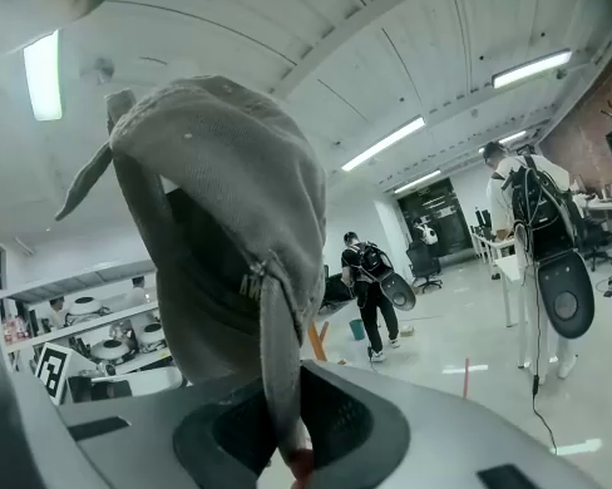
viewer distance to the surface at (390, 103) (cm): 200.3
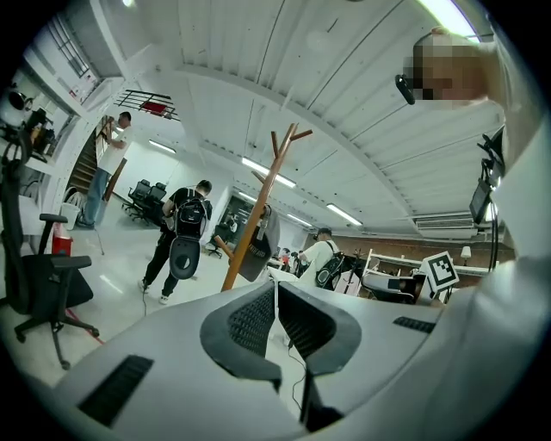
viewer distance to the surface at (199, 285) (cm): 203.0
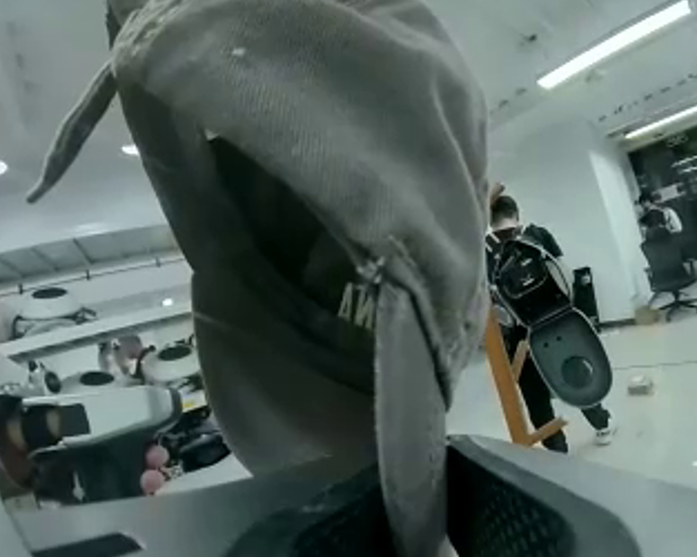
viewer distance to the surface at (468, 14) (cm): 177.4
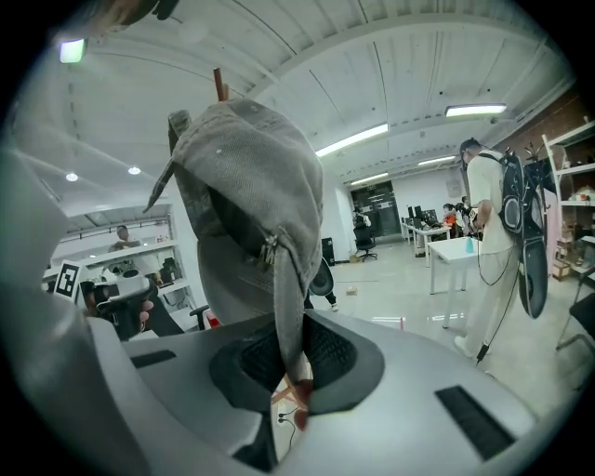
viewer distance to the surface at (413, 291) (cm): 182.9
